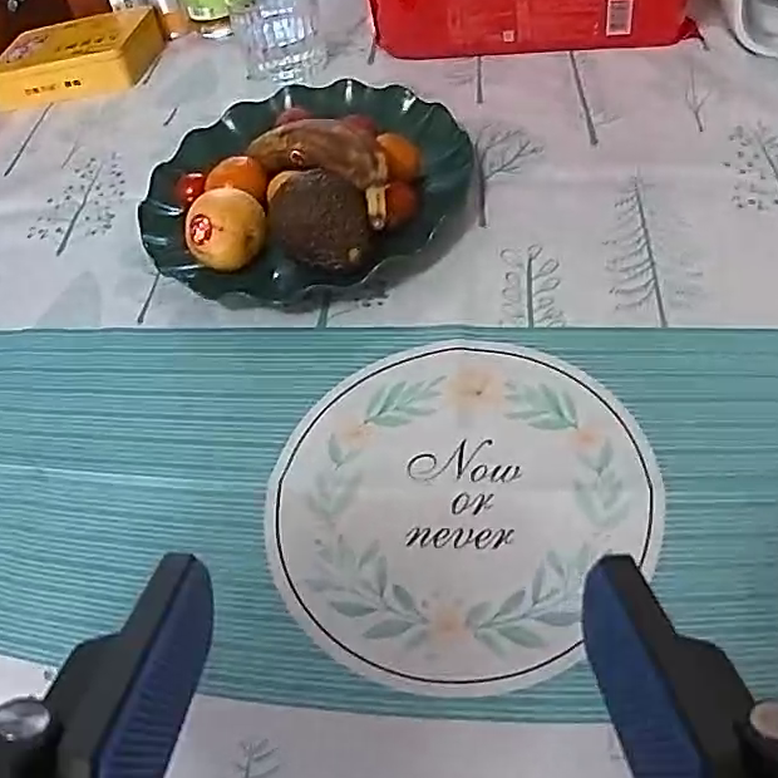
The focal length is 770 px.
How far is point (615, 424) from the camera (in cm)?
40.3
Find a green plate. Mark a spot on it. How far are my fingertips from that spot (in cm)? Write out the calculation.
Where the fingertips would meet: at (403, 579), depth ≈ 12.9 cm
Green plate: at (279, 282), depth ≈ 48.7 cm
Forward = object depth - fingertip depth = 48.7 - 12.9 = 35.8 cm
Right of the fingertips ≈ -7.7 cm
Down from the fingertips ≈ -9.1 cm
Straight-line distance = √(forward² + right² + down²) = √(35.8² + (-7.7)² + (-9.1)²) = 37.7 cm
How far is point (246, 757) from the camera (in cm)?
31.7
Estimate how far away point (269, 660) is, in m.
0.345
